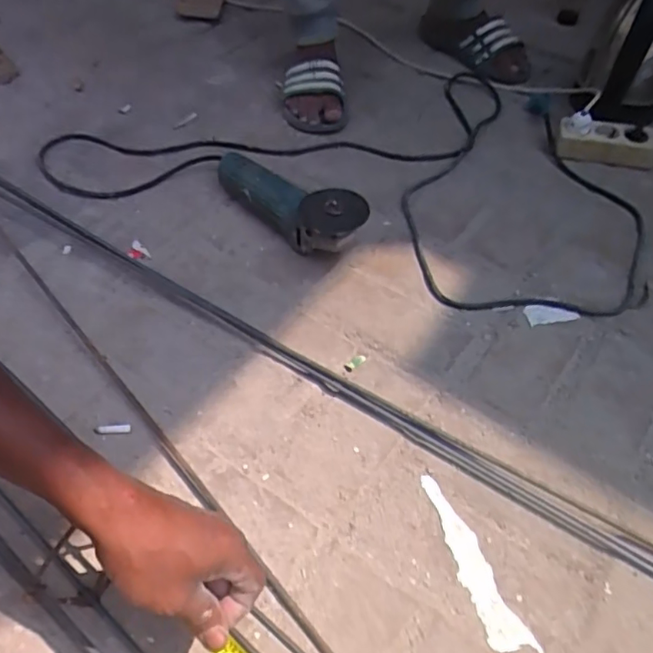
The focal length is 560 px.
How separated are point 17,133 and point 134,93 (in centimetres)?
20.5

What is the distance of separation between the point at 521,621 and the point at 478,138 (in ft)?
2.256

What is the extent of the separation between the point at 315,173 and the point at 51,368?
481mm

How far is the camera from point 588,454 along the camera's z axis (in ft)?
1.942

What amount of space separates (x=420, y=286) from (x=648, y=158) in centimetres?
39.9

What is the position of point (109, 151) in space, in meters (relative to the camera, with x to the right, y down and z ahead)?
(-0.343, -0.276, 0.894)

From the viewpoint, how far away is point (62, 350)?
649 millimetres

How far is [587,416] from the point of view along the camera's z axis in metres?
0.615

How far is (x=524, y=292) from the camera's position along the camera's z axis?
0.719m

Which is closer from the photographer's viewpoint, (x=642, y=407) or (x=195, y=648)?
(x=195, y=648)

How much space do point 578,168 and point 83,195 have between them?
721 millimetres

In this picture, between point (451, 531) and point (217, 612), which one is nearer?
point (217, 612)

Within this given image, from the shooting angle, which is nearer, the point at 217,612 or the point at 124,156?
the point at 217,612

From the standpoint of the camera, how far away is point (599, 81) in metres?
0.847

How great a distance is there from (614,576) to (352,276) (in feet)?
1.419

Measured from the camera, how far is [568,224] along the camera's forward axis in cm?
78.3

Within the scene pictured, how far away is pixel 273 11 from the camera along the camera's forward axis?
3.499 ft

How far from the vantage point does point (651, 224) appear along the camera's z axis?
77.7 centimetres

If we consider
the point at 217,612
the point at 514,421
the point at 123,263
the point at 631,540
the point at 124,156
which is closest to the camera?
the point at 217,612

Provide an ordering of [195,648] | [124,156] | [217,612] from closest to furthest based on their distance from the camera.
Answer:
1. [217,612]
2. [195,648]
3. [124,156]

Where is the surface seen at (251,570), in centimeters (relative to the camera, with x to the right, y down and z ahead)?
(-5.0, 16.3, 36.7)

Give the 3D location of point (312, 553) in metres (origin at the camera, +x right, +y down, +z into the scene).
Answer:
(-0.013, 0.212, 0.518)

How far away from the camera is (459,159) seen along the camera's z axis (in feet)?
2.867
